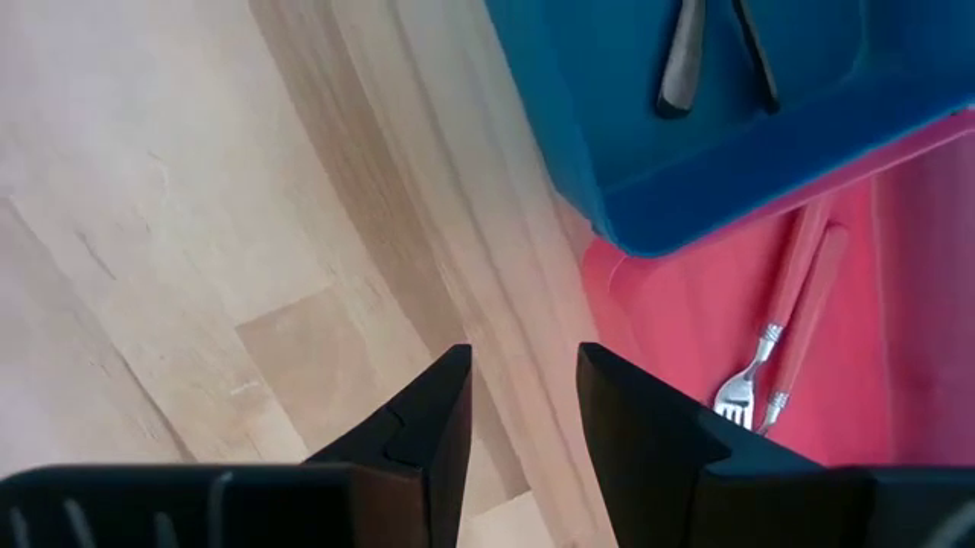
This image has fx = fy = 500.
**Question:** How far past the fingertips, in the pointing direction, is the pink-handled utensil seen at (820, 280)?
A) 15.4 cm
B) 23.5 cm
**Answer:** A) 15.4 cm

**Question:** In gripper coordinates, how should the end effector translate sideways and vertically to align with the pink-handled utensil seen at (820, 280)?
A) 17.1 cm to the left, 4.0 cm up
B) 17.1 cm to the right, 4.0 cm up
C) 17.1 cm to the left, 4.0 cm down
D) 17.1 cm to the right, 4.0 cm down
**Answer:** D) 17.1 cm to the right, 4.0 cm down

